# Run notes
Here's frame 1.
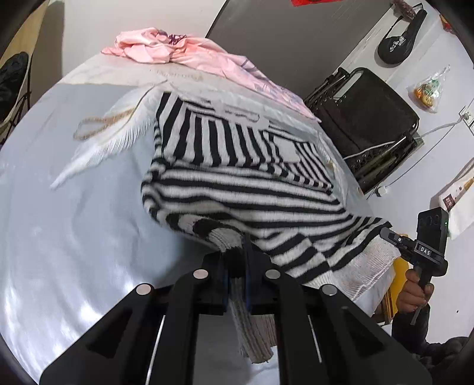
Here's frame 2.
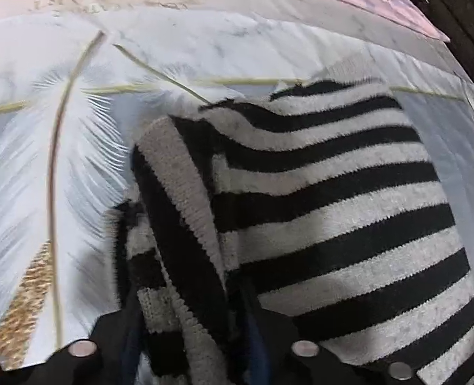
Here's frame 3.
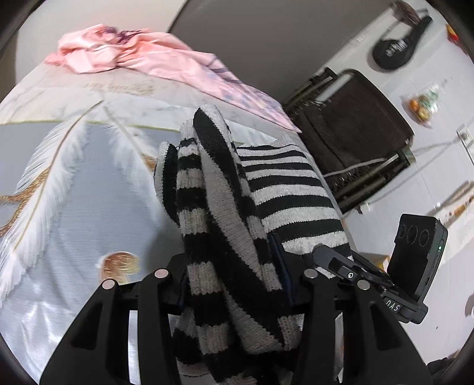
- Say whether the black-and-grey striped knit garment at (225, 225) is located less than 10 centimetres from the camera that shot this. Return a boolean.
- true
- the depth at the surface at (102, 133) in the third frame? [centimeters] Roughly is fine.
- about 23 centimetres
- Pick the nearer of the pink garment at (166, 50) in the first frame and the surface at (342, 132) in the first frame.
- the pink garment at (166, 50) in the first frame
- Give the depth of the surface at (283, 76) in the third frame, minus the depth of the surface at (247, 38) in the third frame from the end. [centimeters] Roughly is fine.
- 14 centimetres
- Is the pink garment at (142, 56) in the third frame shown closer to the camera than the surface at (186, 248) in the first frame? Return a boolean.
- false
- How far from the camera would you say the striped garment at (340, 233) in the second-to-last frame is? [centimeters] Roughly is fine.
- about 15 centimetres
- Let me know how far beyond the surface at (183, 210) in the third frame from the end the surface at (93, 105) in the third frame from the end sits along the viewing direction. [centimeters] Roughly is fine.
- about 4 centimetres
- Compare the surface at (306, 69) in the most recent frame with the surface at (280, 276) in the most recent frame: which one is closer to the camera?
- the surface at (280, 276) in the most recent frame
